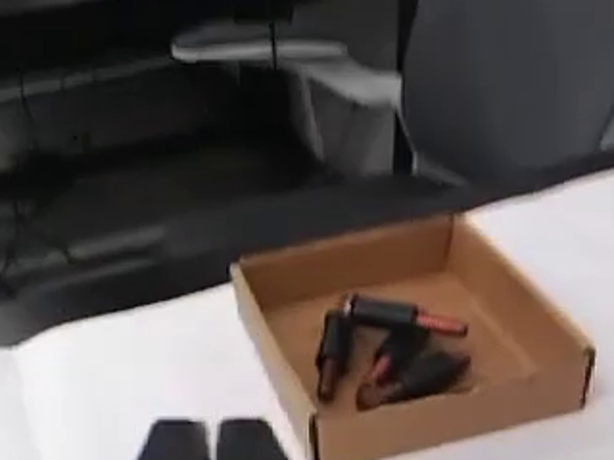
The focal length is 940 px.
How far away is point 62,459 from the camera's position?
0.493 metres

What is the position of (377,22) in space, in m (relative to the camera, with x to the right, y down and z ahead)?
(0.107, -0.324, 1.499)

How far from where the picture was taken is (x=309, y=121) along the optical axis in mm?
2126

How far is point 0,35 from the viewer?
1273mm

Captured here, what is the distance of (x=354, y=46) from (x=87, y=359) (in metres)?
0.942

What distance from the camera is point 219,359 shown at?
56.2cm

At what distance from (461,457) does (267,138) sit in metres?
1.996

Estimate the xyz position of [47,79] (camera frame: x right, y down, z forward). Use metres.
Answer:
(-0.789, -0.460, 2.816)

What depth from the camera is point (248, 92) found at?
8.239 feet

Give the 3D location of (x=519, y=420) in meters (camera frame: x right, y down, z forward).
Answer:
(0.107, 0.098, 0.502)

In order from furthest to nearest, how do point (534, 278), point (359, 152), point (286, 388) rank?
point (359, 152) > point (534, 278) > point (286, 388)

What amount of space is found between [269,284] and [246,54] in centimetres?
77.8

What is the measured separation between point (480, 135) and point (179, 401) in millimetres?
758

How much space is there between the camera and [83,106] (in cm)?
262.2

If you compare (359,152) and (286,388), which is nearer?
(286,388)

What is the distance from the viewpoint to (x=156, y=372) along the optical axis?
0.554 metres

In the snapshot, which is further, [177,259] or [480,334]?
[177,259]

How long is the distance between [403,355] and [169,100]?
216.5cm

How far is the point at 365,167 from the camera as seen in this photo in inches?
73.92

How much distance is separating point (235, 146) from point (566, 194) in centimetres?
178.4

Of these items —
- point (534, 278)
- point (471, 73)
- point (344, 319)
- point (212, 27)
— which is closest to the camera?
point (344, 319)

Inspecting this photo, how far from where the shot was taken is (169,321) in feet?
1.965

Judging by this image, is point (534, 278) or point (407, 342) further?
point (534, 278)
